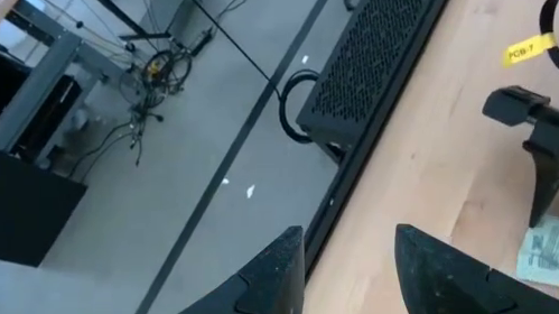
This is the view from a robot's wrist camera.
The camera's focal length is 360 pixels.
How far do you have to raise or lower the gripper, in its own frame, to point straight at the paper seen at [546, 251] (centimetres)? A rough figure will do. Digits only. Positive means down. 11
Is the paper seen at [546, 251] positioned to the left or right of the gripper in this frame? right
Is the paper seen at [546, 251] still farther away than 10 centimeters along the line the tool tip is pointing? Yes.
